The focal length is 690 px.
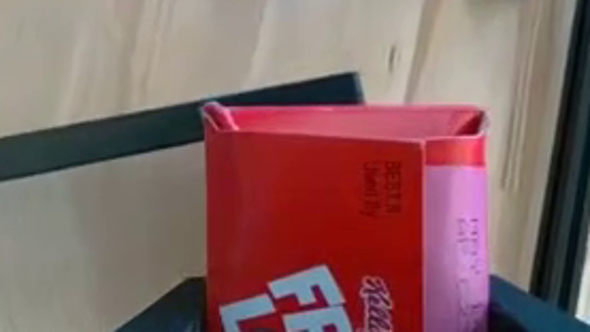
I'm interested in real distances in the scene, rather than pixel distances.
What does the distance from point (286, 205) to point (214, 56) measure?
0.951 feet

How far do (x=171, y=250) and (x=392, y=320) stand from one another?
5.22 inches

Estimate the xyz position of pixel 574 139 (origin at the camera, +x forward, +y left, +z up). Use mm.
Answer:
(408, -163, 15)

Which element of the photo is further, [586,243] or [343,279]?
[586,243]

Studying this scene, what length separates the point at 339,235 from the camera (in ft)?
0.30

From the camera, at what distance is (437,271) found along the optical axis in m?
0.09

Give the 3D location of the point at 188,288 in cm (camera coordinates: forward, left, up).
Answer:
(9.7, 1.5, -1.7)

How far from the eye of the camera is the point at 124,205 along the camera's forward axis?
210 mm

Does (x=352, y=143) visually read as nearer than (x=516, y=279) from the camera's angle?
Yes

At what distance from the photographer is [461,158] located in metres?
0.09

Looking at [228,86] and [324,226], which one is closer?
[324,226]

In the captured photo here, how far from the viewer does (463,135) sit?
0.10 metres

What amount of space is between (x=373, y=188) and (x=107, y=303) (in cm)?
13.9

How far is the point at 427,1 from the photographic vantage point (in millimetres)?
403

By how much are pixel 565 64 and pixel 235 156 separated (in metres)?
0.37

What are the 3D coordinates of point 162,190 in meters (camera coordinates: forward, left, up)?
(0.213, 0.041, -0.008)

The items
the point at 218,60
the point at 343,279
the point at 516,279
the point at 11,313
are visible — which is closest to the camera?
the point at 343,279

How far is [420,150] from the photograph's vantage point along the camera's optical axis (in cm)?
9.1

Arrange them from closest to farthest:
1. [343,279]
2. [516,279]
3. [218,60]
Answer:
1. [343,279]
2. [218,60]
3. [516,279]

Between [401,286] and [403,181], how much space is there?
14 mm

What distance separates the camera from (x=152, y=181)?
213 millimetres

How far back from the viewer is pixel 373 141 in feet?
0.30
